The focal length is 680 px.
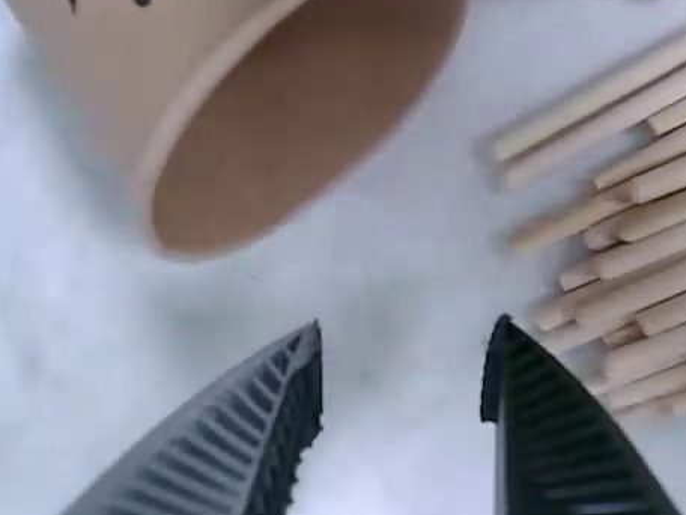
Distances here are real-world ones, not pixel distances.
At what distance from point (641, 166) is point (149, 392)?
0.416 feet

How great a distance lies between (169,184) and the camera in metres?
0.13

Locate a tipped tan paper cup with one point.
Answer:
(254, 59)

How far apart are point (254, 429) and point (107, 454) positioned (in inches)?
3.60

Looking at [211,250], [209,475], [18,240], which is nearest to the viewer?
[209,475]

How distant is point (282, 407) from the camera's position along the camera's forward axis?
0.351 feet

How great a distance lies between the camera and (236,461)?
9.4 centimetres

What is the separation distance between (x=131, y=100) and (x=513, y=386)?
0.07 meters

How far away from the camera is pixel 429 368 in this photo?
0.520 ft

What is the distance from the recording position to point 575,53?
5.81 inches

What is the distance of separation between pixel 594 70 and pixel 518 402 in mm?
82

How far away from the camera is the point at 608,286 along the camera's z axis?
145 mm

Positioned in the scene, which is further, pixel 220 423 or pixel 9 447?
pixel 9 447

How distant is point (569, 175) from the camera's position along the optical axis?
5.86 inches

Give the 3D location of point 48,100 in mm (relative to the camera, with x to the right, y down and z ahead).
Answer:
(-74, -40, 173)

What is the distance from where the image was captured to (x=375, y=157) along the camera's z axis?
0.519 ft

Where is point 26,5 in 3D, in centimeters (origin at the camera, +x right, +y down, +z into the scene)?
(-5.1, -4.0, 10.9)

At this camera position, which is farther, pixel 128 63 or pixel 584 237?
pixel 584 237
